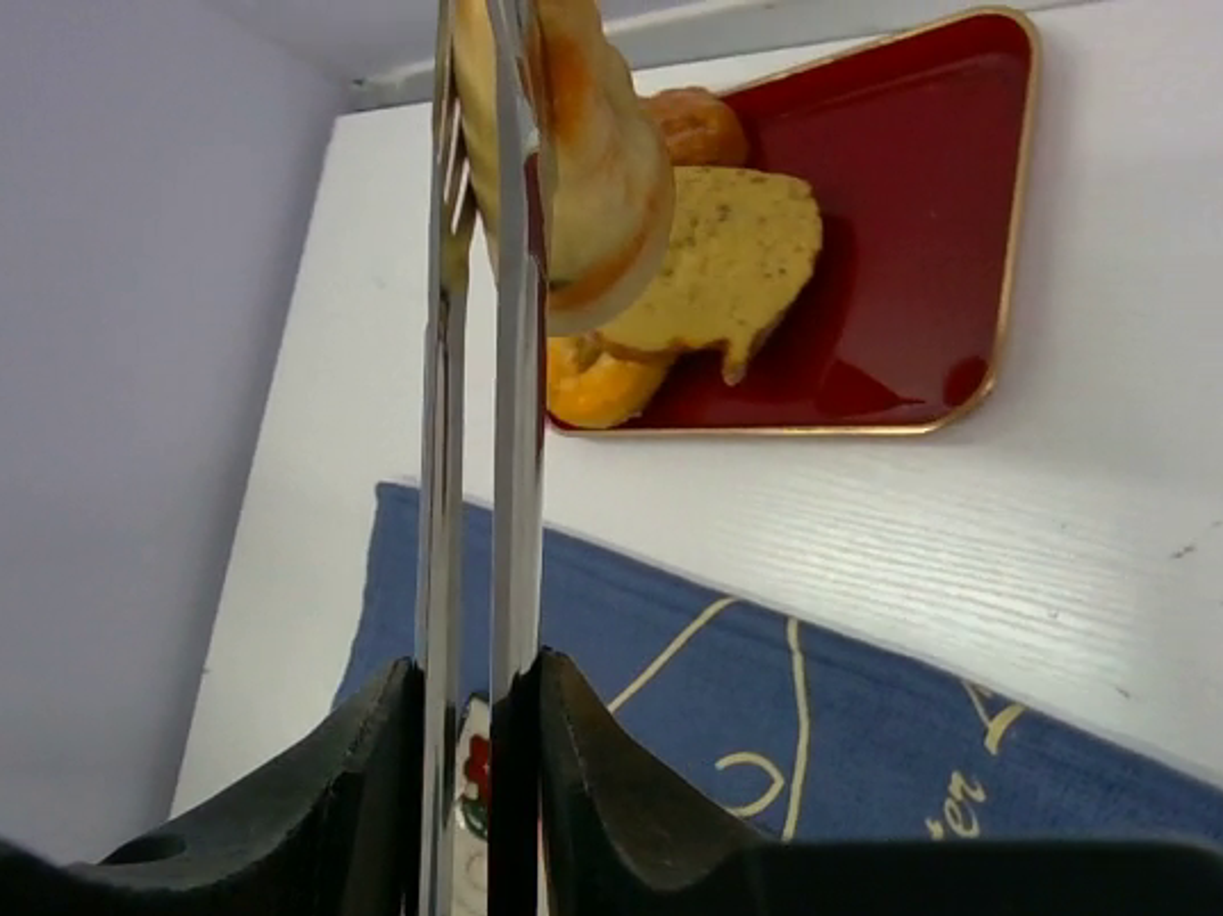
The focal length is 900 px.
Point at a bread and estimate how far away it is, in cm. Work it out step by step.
Pixel: (745, 240)
Edge pixels: (683, 351), (766, 173)
Apparent size = √((766 − 683)² + (351 − 173)²) = 196 px
True size ≈ 8.3 cm
Distance = focal length × true size ÷ apparent size = 900 × 8.3 ÷ 196 = 38.1 cm
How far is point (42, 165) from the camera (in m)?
0.623
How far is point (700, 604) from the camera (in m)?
0.411
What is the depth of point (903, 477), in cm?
35.4
